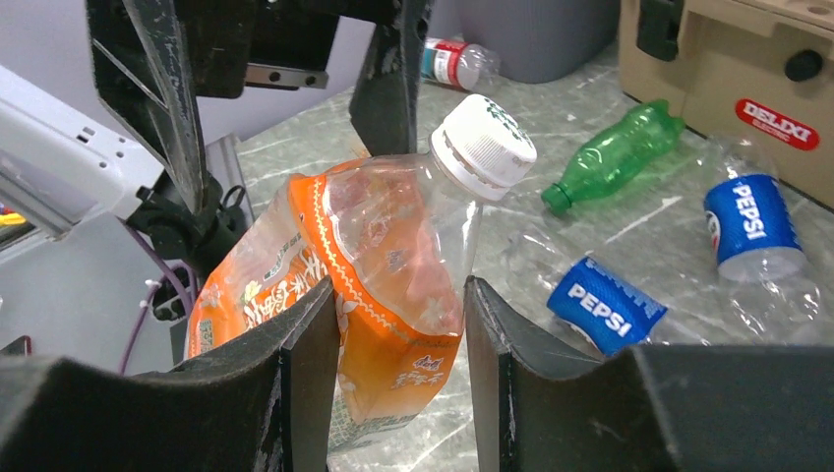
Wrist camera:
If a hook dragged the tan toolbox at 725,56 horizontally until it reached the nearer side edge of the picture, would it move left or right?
Right

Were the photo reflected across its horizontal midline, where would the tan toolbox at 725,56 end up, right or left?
Right

